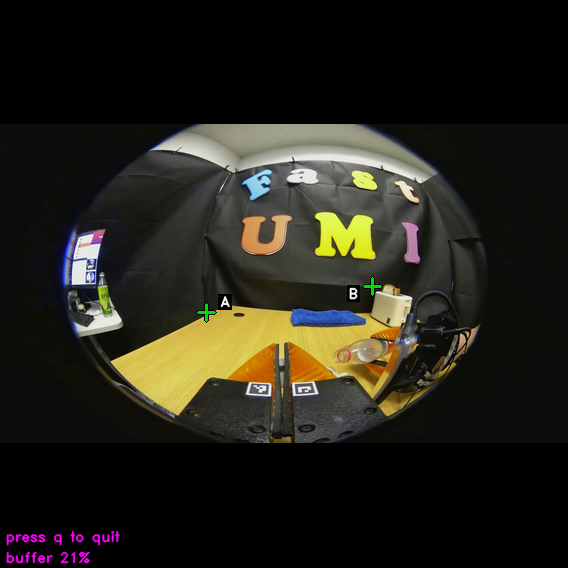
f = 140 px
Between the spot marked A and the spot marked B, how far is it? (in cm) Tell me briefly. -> Roughly 102.9 centimeters in a straight line.
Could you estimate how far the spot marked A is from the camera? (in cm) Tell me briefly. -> It's about 81.5 centimeters away.
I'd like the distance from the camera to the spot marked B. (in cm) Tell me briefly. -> Close to 65.6 centimeters.
